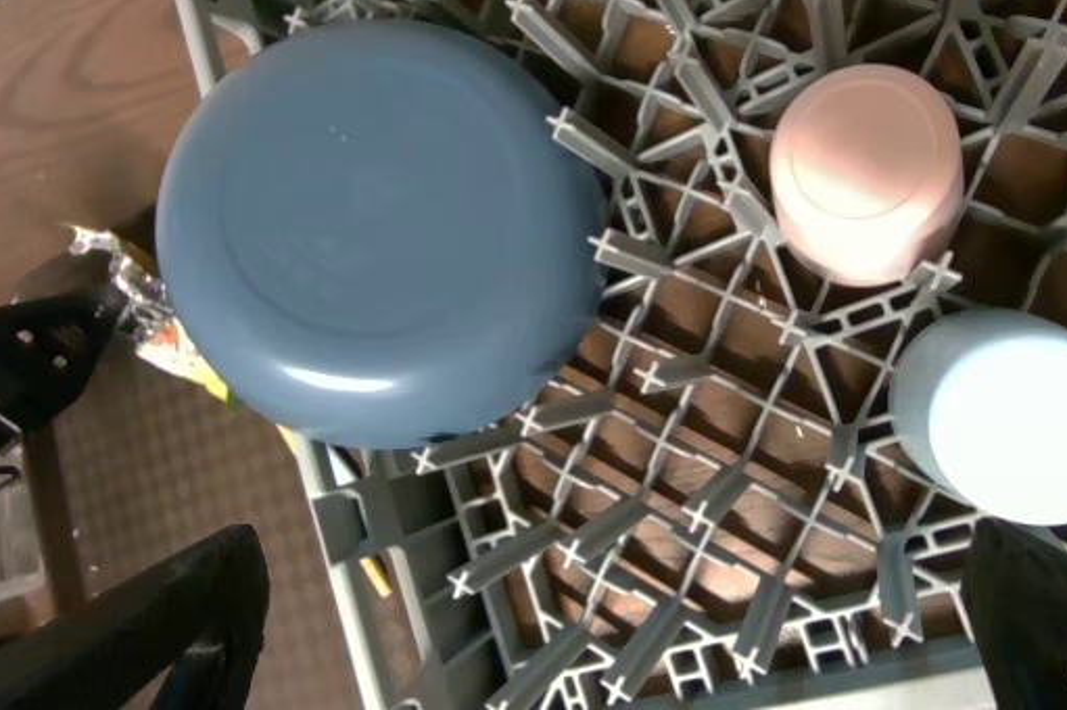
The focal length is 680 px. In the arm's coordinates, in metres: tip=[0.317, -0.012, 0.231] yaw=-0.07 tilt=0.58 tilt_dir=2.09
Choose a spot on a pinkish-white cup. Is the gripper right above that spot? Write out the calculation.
Pinkish-white cup: at (865, 157)
Spot straight below the gripper: (795, 425)
Offset right in the picture ≈ 0.033 m
Offset up in the picture ≈ 0.094 m
Picture right, in the arm's axes = (cos(yaw), sin(yaw)) = (cos(-0.07), sin(-0.07)) = (0.998, -0.070)
Picture up, in the arm's axes = (-sin(yaw), cos(yaw)) = (0.070, 0.998)
Move = offset right × picture right + offset up × picture up = 0.033 × (0.998, -0.070) + 0.094 × (0.070, 0.998) = (0.040, 0.092) m
Goal = tip + move = (0.317, -0.012) + (0.040, 0.092) = (0.357, 0.080) m
Distance to move = √(0.040² + 0.092²) = 0.100 m
Lined up (within 0.02 m)? 0.100 ≥ 0.02, so no
